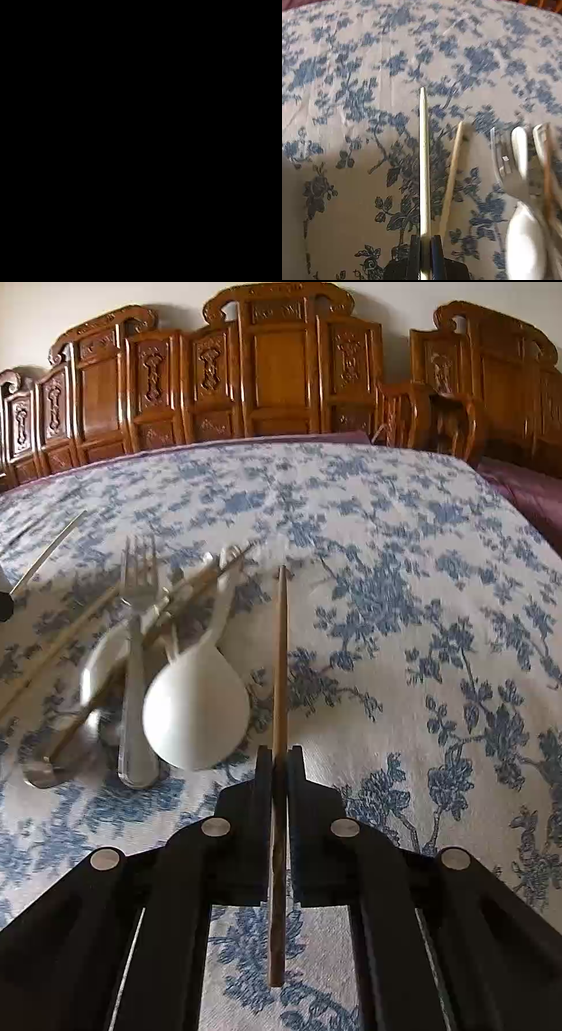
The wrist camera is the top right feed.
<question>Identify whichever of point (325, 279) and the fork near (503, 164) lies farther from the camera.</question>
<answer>the fork near (503, 164)</answer>
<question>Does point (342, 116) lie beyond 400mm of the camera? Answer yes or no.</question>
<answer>no</answer>
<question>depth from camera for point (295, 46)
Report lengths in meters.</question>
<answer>0.321m</answer>
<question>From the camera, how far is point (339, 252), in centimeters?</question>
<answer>15.6cm</answer>
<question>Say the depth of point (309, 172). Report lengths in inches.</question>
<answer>7.7in</answer>
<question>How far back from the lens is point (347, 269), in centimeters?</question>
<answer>14.9cm</answer>
